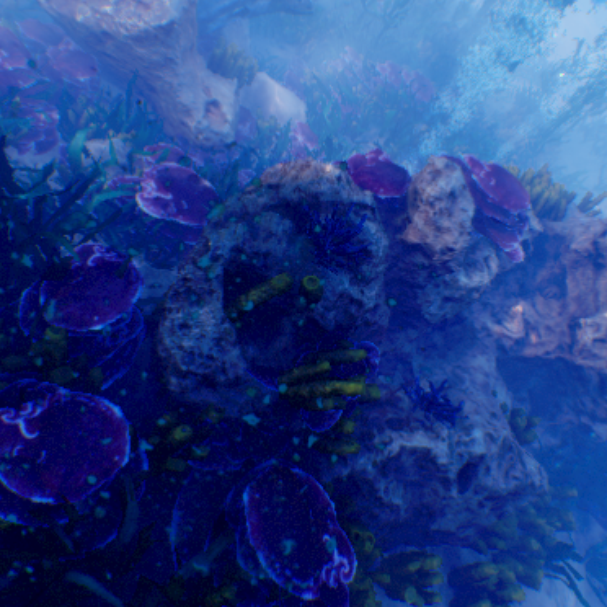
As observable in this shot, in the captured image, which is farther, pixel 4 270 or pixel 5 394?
pixel 4 270

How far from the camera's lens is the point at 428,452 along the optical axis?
505 centimetres

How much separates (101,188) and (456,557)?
6544mm

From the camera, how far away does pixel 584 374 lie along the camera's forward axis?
7.90 metres

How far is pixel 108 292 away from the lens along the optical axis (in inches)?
167

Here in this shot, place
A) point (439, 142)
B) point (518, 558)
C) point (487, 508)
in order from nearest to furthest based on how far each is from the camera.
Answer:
point (487, 508), point (518, 558), point (439, 142)

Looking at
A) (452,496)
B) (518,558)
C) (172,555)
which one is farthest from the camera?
(518,558)

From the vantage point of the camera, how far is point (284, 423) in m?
4.80

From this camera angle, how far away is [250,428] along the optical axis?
4731 mm

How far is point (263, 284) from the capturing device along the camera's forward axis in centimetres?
424

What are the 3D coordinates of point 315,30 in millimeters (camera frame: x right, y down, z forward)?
(375, -7906, 14547)

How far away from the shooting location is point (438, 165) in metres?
5.99

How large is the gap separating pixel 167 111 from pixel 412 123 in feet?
20.3

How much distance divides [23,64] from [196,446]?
6464 millimetres

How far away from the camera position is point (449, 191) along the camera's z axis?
19.2 ft

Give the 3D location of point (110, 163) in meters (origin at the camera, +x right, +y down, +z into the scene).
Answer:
(-2.66, -1.95, 7.26)

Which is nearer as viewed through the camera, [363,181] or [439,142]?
[363,181]

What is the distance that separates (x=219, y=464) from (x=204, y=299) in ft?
4.58

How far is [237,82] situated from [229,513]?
8.68 meters

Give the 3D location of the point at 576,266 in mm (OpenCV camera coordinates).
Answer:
(4401, -606, 8154)

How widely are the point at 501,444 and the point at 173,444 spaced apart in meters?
3.42

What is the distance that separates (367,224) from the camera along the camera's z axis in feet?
15.8

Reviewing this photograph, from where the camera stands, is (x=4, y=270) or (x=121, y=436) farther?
(x=4, y=270)
